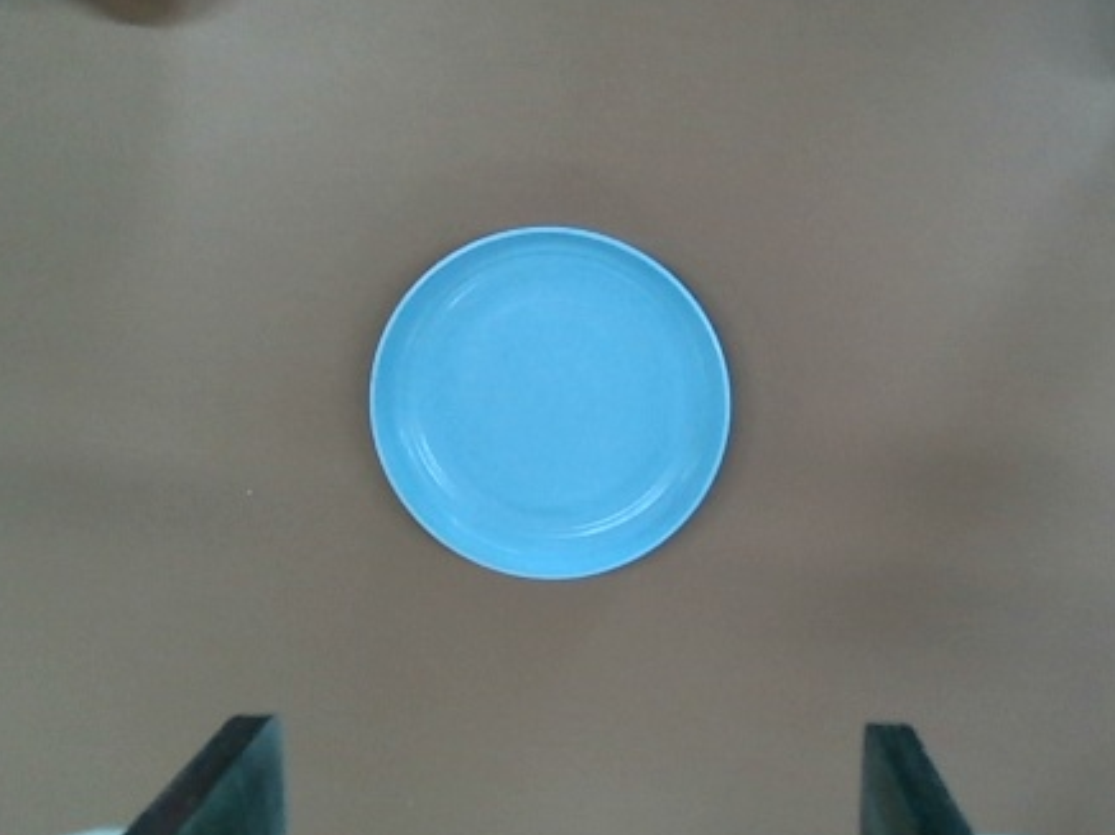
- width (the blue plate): 20.1 cm
